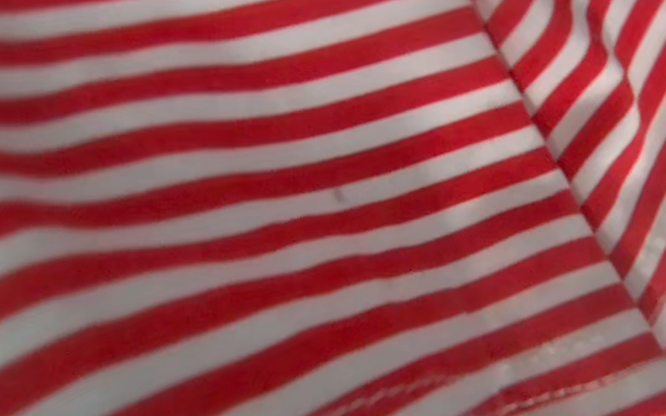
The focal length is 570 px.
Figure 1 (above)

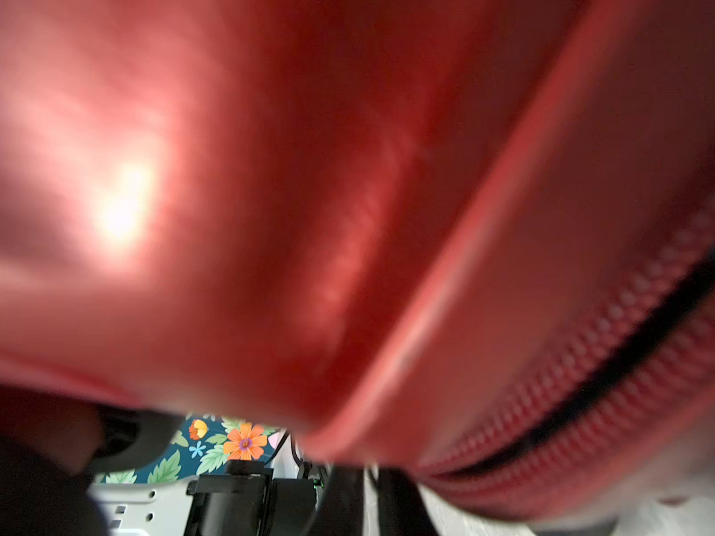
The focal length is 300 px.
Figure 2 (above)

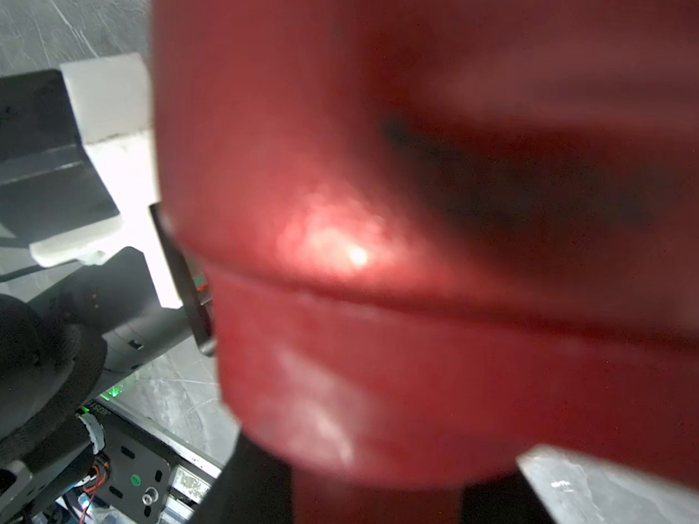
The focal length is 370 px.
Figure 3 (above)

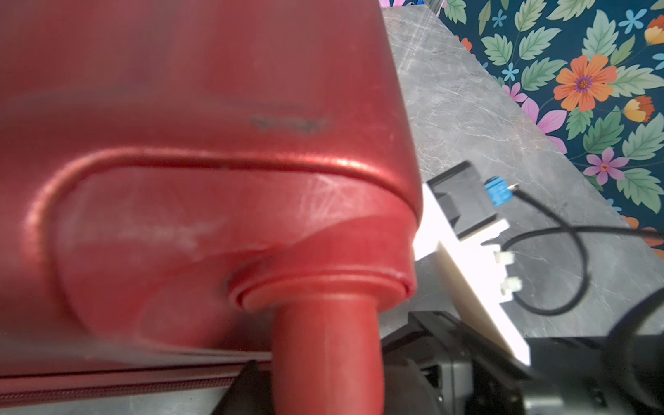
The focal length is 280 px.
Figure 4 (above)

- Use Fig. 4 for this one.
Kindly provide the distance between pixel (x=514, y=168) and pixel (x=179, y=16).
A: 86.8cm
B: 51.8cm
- B
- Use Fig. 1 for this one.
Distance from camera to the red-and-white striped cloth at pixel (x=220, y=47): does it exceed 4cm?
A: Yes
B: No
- A
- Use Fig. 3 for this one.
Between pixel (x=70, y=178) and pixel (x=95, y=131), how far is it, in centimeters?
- 1.3cm
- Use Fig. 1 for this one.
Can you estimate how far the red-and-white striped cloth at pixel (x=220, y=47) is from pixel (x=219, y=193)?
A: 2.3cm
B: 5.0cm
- A
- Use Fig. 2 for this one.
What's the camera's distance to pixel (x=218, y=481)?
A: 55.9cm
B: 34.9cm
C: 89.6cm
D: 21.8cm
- B
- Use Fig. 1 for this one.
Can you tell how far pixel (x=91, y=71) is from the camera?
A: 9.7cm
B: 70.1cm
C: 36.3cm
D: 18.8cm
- A
